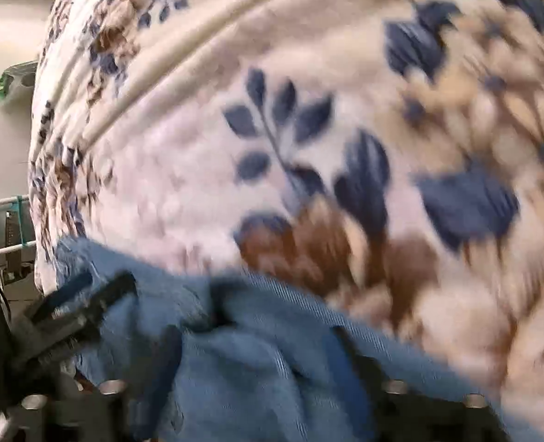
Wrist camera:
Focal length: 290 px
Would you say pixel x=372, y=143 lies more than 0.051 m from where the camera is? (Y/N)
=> Y
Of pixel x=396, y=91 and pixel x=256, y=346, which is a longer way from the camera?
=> Pixel x=256, y=346
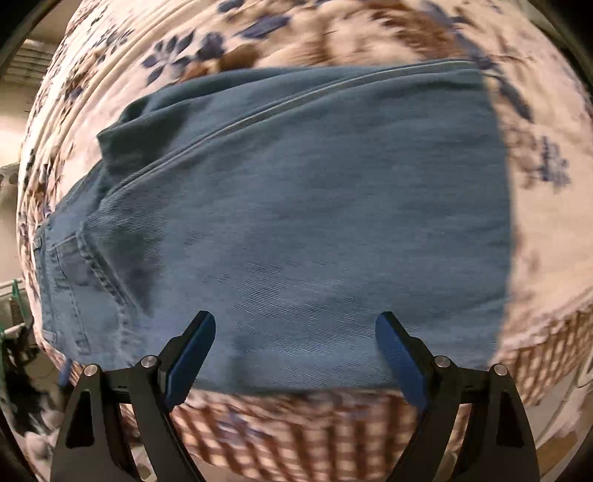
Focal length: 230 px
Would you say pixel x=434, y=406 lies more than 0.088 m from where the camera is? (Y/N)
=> N
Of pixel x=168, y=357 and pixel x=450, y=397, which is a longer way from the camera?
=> Pixel x=168, y=357
